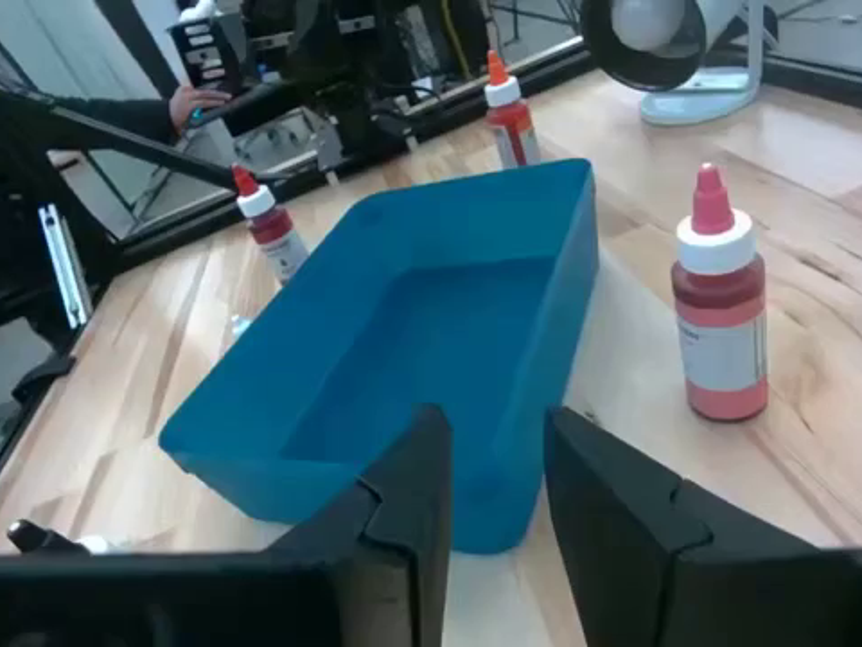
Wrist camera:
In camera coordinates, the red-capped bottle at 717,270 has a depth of 22.1 cm.
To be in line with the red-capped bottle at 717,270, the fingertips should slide 9.4 cm to the right.
